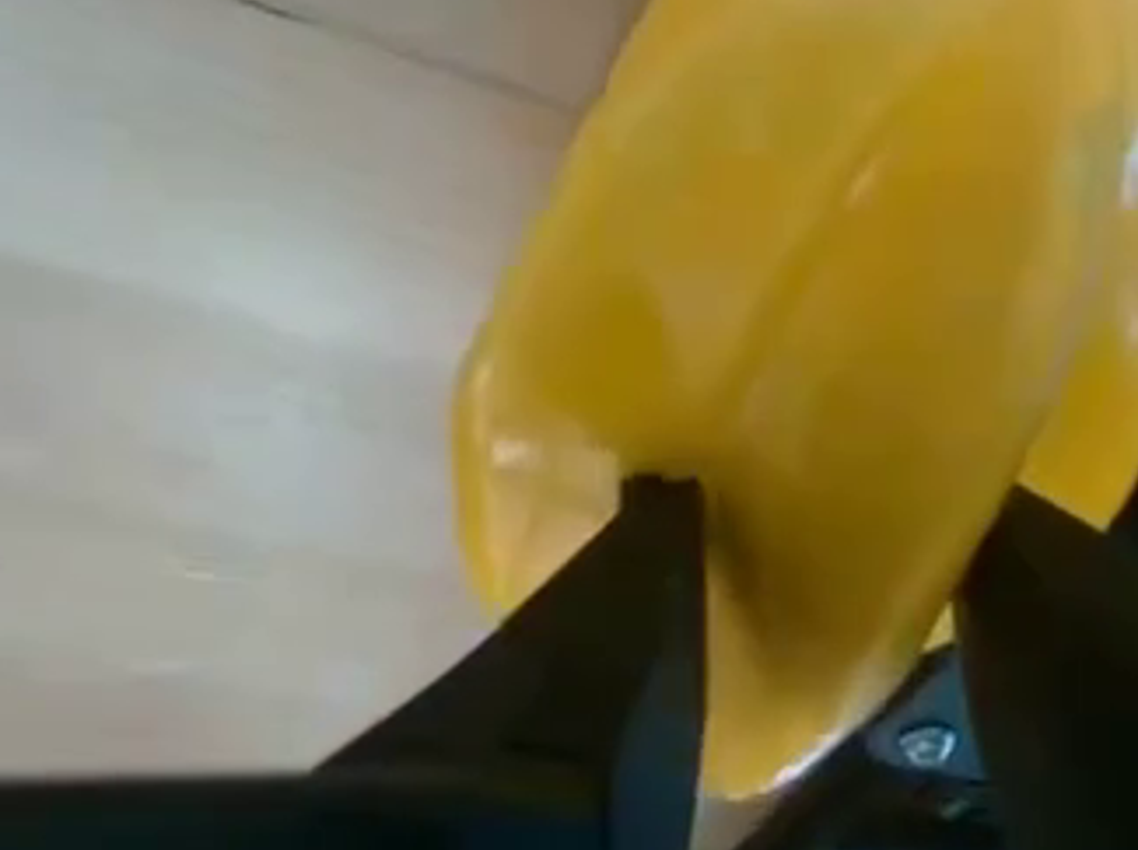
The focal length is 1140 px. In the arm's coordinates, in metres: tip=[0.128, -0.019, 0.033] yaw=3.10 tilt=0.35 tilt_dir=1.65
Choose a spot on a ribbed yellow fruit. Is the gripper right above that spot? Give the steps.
Ribbed yellow fruit: pixel (852, 288)
Where the gripper would land: (815, 523)
Offset right in the picture ≈ 0.002 m
Offset up in the picture ≈ 0.027 m
Picture right, in the arm's axes = (cos(yaw), sin(yaw)) = (cos(3.10), sin(3.10)) = (-0.999, 0.042)
Picture up, in the arm's axes = (-sin(yaw), cos(yaw)) = (-0.042, -0.999)
Move = offset right × picture right + offset up × picture up = 0.002 × (-0.999, 0.042) + 0.027 × (-0.042, -0.999) = (-0.003, -0.027) m
Target = tip + move = (0.128, -0.019) + (-0.003, -0.027) = (0.125, -0.046) m
Length of the move = √((-0.003)² + (-0.027)²) = 0.027 m
Lined up (within 0.02 m)? 0.027 ≥ 0.02, so no
